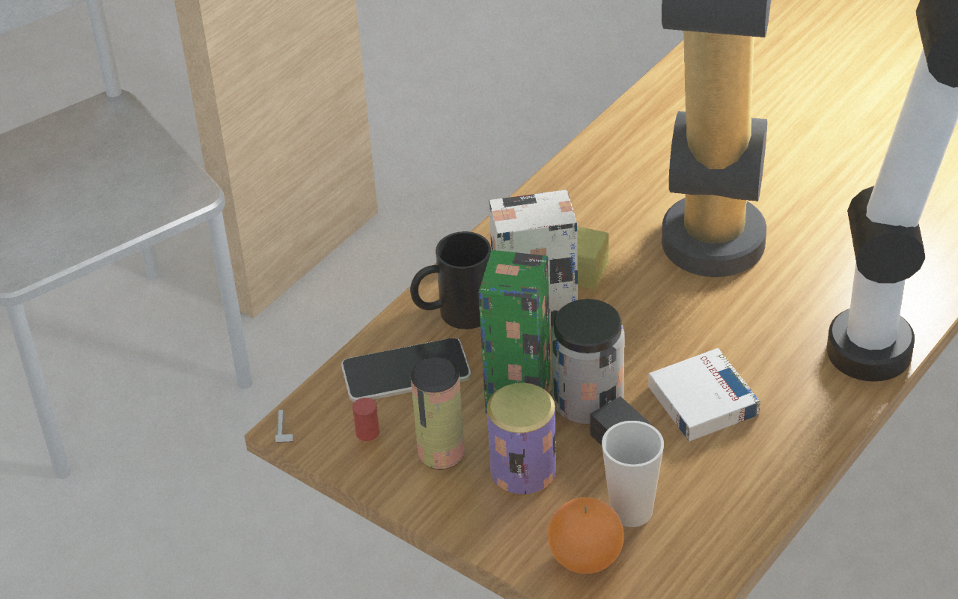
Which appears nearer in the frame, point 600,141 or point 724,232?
point 724,232

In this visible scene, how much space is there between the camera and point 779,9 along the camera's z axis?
9.050 ft

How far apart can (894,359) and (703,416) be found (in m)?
0.24

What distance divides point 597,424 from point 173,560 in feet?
4.45

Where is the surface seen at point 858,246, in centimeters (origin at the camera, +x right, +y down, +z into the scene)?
(41.8, -5.8, 207.6)

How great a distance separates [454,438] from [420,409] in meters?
0.06

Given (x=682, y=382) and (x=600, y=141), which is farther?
(x=600, y=141)

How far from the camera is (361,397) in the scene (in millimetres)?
2159

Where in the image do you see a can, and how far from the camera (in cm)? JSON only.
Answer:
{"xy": [522, 438], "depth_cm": 203.3}

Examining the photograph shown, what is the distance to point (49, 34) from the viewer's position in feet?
14.59

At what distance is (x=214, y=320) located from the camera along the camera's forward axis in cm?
370.9

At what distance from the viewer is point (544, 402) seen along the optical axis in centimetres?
205.2

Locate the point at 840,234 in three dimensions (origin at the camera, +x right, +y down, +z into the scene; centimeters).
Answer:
(45.9, -8.2, 239.5)

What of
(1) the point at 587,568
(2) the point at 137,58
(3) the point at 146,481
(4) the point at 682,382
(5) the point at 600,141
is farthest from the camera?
(2) the point at 137,58

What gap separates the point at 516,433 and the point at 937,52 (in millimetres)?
590

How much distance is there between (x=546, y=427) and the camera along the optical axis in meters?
2.04

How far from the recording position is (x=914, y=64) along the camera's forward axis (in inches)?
104.27

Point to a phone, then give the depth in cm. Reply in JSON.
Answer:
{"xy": [397, 368], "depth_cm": 224.4}

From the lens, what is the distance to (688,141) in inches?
88.10
